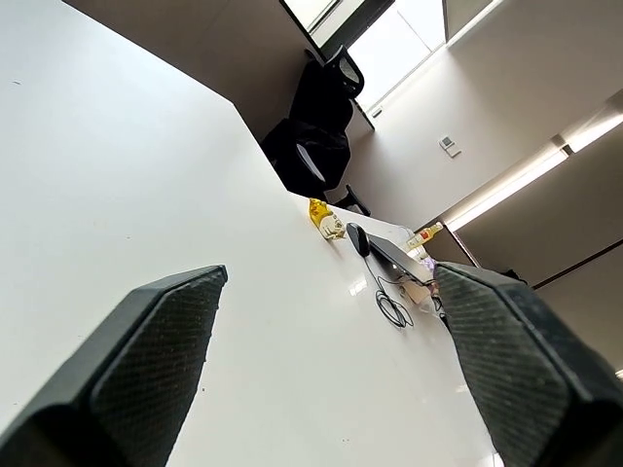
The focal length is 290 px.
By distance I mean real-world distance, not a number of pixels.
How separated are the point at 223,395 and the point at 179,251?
0.13m

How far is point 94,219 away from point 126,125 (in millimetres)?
146

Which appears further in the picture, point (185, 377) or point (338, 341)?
point (338, 341)

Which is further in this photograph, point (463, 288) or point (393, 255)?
point (393, 255)

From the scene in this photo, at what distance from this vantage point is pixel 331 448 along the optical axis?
282mm

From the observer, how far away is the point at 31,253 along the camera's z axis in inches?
7.01

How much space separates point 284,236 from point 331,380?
22.1 centimetres

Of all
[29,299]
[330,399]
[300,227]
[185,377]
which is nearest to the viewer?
[185,377]

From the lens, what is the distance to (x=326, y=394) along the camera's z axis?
32.0 cm

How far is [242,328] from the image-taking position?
0.914 ft

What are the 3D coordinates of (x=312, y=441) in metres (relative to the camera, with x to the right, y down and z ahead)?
(-0.008, 0.170, 0.268)

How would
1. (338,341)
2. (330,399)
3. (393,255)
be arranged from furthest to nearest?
(393,255), (338,341), (330,399)

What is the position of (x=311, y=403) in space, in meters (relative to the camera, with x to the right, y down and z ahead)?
(-0.010, 0.150, 0.295)

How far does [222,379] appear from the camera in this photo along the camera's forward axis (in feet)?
0.76

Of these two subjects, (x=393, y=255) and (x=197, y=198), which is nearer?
(x=197, y=198)

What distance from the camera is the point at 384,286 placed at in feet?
2.45

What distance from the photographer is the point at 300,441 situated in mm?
257

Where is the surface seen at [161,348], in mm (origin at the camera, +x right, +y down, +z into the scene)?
(-35, 21, 64)

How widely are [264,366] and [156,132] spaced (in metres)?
0.29

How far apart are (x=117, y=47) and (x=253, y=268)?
1.149 ft

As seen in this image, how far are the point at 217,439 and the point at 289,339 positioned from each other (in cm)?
13.2

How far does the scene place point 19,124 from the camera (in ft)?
0.72

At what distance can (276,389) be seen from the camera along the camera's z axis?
0.27 meters
